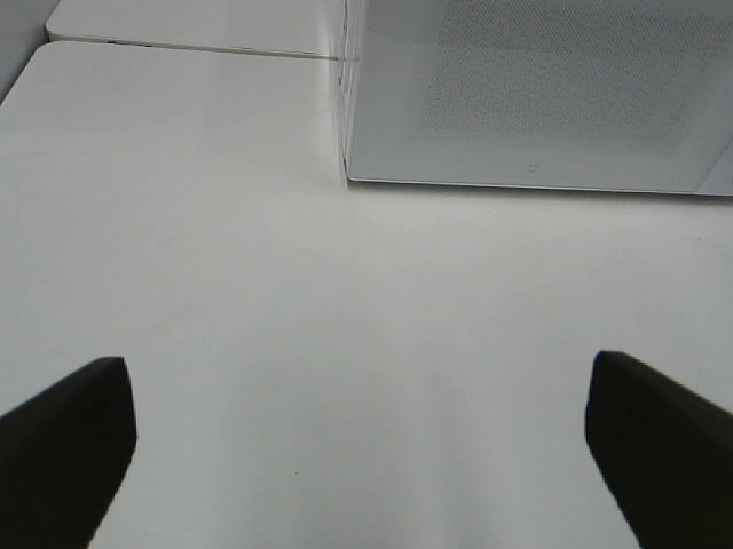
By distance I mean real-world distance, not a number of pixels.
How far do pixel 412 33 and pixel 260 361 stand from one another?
0.870ft

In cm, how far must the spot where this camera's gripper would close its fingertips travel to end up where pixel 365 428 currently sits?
27.7

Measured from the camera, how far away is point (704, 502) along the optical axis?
86 mm

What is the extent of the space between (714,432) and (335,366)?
0.34 metres

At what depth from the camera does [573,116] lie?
1.597 ft

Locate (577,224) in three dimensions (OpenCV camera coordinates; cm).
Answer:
(20.2, -2.4, 53.7)

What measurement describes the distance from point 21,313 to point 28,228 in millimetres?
91

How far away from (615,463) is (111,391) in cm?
9.9

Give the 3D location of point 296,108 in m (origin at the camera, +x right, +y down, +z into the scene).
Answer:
(-0.075, -0.156, 0.623)

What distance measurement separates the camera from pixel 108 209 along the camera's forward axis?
0.50 metres

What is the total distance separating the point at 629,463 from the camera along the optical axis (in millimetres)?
107

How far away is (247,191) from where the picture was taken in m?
0.53

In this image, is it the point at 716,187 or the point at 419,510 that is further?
the point at 716,187

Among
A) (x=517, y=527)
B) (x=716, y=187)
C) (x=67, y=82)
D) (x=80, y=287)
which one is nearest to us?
(x=517, y=527)

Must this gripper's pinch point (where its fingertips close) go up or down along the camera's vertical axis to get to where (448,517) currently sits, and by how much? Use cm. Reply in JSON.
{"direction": "down", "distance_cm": 13.3}

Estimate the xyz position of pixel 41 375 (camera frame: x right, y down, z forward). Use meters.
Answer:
(-0.219, 0.086, 0.387)

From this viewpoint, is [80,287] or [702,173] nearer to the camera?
[80,287]

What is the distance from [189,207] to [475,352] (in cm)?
27.9

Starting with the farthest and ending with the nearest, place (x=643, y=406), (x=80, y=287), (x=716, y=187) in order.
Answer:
(x=716, y=187)
(x=80, y=287)
(x=643, y=406)

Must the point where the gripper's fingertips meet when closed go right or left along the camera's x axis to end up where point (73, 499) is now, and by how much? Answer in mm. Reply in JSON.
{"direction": "left", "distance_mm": 49}

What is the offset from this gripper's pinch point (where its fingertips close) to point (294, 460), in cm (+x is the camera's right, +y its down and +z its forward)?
(-4.4, 10.4, 24.3)

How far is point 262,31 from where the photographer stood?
728mm

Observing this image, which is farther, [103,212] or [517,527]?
[103,212]

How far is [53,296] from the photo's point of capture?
43.1cm

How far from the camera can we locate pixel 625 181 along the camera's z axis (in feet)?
1.79

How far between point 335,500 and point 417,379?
0.337 ft

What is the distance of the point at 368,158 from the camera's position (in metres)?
0.51
